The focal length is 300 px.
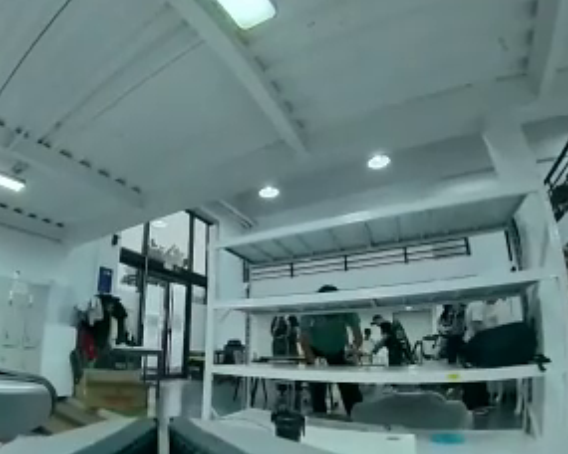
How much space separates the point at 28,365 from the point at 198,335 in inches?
154.05

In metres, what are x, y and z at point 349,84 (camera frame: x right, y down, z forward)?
(0.528, -1.050, 2.308)

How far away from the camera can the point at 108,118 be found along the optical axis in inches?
85.82

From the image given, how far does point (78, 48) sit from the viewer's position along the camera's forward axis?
1.53 m

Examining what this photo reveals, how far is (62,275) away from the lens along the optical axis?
3820 mm

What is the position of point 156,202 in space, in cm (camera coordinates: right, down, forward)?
(-147.9, -32.9, 337.4)

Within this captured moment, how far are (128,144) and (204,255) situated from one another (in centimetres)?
454.7

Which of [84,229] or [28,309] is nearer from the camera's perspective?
[28,309]

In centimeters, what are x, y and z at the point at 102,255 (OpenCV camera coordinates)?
(-317.3, 46.3, 467.2)

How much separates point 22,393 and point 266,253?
2.29 meters

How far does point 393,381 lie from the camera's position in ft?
4.77

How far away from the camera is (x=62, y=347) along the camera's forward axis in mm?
3206

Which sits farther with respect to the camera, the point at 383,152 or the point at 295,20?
the point at 383,152

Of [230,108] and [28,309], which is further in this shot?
[28,309]

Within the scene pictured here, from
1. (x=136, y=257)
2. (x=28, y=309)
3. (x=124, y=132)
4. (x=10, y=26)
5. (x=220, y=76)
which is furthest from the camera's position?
(x=136, y=257)

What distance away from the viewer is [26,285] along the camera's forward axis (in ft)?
9.54

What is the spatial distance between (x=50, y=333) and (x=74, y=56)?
359.4cm

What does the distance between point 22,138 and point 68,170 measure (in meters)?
0.56

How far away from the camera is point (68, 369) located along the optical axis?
125.73 inches

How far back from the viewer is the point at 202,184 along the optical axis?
3.16 metres

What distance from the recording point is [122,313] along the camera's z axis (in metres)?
4.39

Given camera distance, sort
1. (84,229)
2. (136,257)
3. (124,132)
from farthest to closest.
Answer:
1. (136,257)
2. (84,229)
3. (124,132)

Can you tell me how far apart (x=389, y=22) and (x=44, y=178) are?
355.1cm
